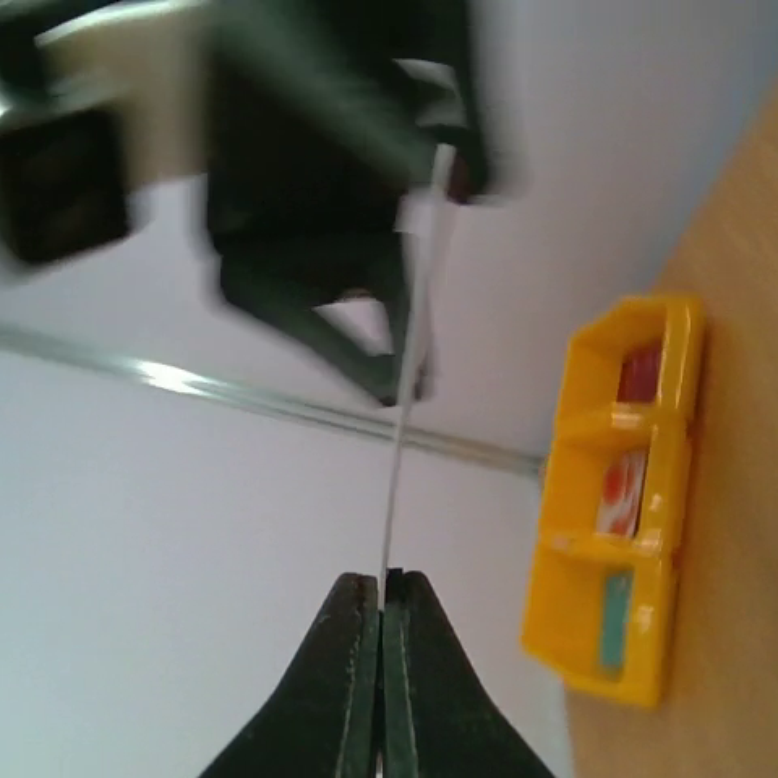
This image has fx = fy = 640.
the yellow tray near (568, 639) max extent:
362 millimetres
